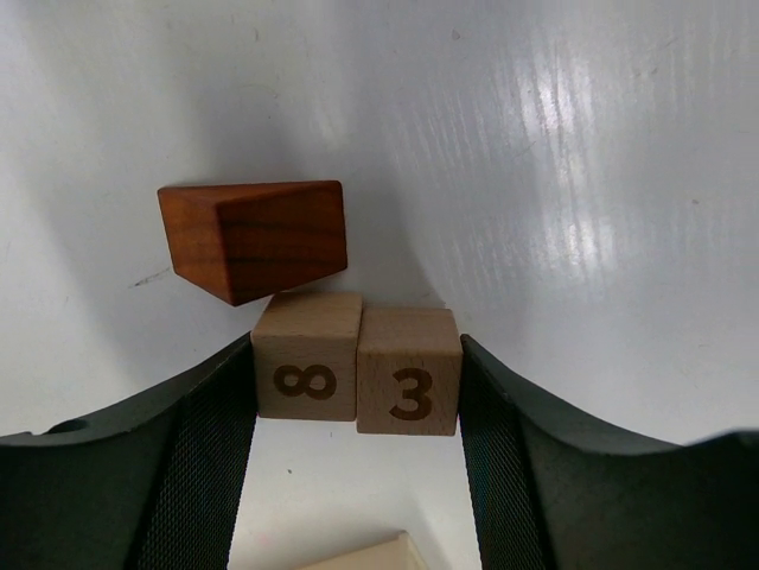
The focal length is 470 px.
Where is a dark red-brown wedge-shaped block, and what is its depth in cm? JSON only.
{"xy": [255, 238], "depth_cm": 12.8}
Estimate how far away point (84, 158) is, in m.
0.143
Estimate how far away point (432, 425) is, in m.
0.136
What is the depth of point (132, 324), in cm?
16.5
